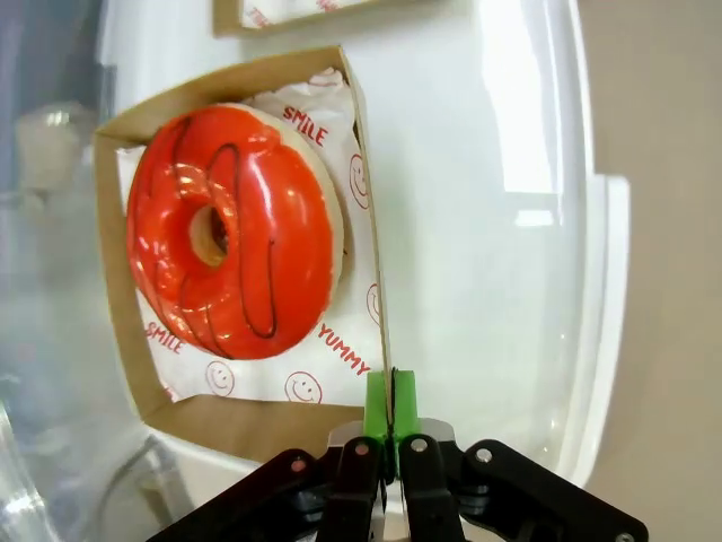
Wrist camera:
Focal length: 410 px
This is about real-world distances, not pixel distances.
how far the point at x=244, y=428 from the point at x=200, y=20 -> about 24.0 cm
Which lies at a shorter distance from the camera: the point at x=422, y=340 or the point at x=184, y=203? -> the point at x=184, y=203
Please compute the straight-line distance between the point at x=184, y=203 and the point at x=504, y=469. -> about 12.4 cm
If I'm looking through this camera, how far away is the point at x=244, y=428? -> about 16.1 cm
in the picture how much farther away the point at x=579, y=416 is than the point at x=504, y=469 -> about 8.0 cm
depth of the point at x=200, y=20 relative to the point at x=140, y=399, how much more -> about 4.7 cm
